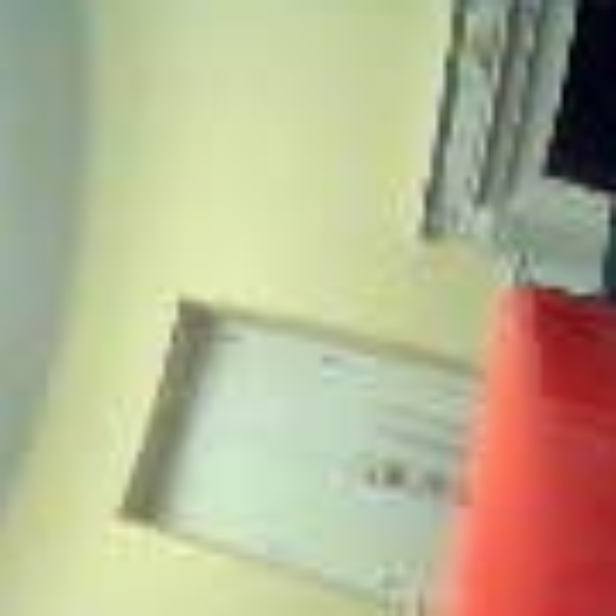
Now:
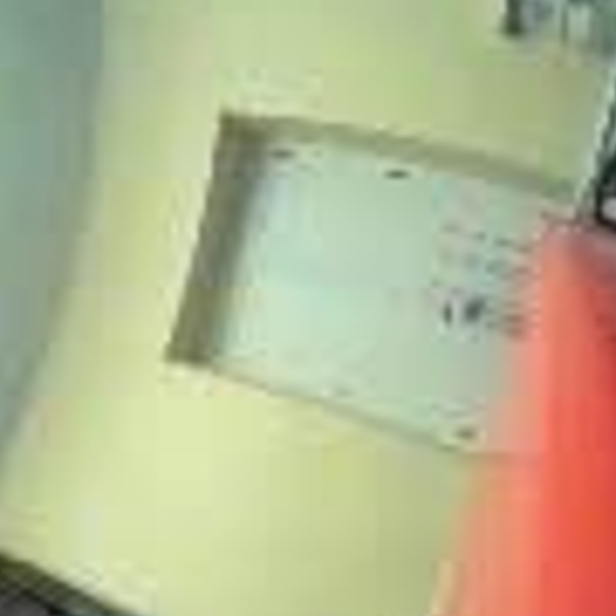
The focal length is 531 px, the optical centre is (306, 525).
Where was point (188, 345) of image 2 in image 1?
[138, 505]
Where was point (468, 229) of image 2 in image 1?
[394, 406]
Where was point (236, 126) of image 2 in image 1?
[192, 309]
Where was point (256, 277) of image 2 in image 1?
[203, 445]
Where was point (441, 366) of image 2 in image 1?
[371, 528]
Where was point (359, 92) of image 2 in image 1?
[298, 287]
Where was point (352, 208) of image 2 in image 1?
[289, 387]
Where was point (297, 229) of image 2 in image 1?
[241, 404]
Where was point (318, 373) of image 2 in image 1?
[257, 532]
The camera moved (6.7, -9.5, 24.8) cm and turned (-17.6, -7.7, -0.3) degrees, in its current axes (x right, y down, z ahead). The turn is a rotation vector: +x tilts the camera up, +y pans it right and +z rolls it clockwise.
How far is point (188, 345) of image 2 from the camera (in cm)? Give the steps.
In image 1: (138, 505)
Lens distortion: too large to triangulate
Depth ≈ 296.1 cm
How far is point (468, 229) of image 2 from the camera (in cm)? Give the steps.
In image 1: (394, 406)
Lens distortion: too large to triangulate
Depth ≈ 249.9 cm
